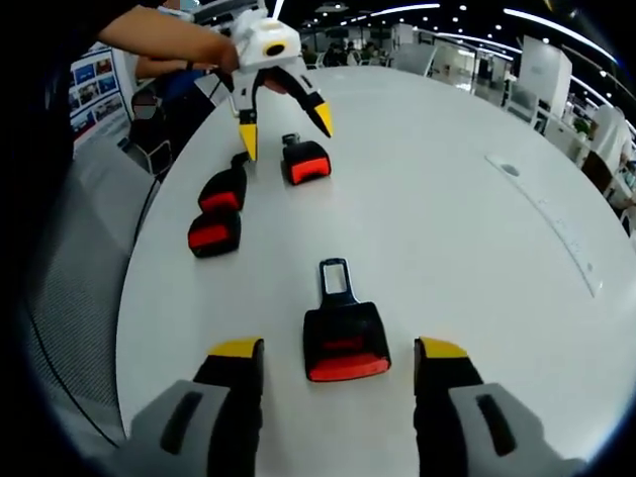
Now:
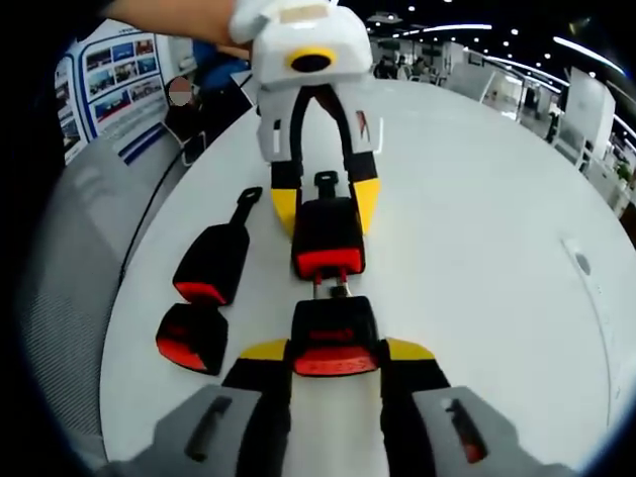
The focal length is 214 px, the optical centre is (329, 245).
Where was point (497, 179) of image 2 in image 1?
[427, 125]
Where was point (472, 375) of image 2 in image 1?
[418, 222]
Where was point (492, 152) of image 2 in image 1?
[427, 110]
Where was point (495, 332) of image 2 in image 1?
[429, 200]
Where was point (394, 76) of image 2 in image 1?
[344, 62]
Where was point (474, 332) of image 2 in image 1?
[412, 200]
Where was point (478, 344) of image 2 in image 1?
[417, 205]
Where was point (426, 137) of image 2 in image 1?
[368, 107]
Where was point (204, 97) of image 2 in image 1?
[167, 108]
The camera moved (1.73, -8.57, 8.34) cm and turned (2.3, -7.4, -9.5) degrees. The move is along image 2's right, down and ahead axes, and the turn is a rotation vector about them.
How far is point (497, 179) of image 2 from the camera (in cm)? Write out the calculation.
Match in image 1: (427, 125)
Lens distortion: too large to triangulate
Depth: about 24.1 cm
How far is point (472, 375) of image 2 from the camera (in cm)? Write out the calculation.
Match in image 1: (418, 222)
Lens distortion: too large to triangulate
Depth: about 9.9 cm
